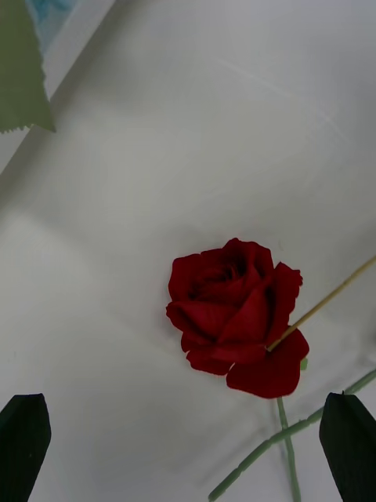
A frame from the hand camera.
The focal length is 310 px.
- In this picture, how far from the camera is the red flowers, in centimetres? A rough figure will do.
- about 16 centimeters
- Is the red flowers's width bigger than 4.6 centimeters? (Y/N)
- Y
